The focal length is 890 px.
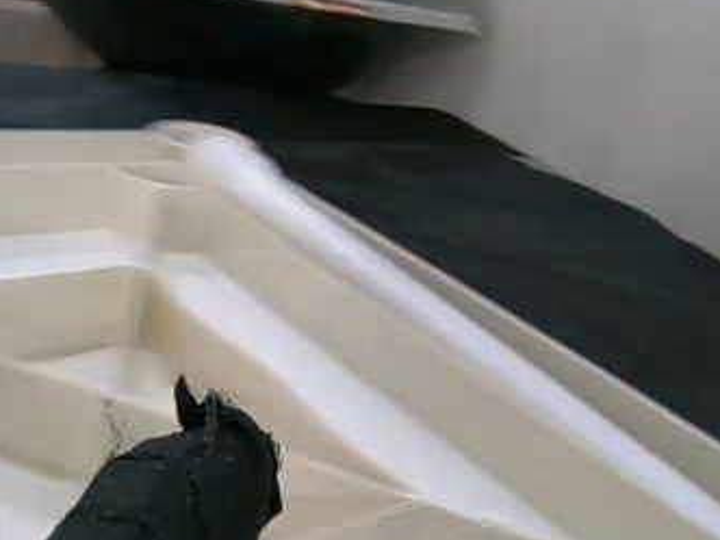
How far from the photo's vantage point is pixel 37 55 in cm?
104.4

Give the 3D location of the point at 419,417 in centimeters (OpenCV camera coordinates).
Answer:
(2.3, 5.5, 33.1)

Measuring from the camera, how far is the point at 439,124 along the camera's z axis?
0.862m

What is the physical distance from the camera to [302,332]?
0.378 meters

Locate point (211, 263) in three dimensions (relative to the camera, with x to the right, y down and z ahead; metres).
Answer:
(-0.066, -0.002, 0.427)

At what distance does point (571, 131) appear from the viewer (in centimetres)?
78.7

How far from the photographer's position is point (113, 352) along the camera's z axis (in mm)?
342

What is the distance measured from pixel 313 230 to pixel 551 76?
470 mm

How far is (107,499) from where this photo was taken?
0.077 m

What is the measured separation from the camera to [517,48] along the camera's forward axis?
84.2cm

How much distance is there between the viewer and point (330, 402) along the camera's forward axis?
331 millimetres

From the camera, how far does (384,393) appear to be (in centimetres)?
34.5

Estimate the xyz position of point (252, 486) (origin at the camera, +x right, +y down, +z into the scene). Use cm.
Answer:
(-1.1, 2.3, 9.5)
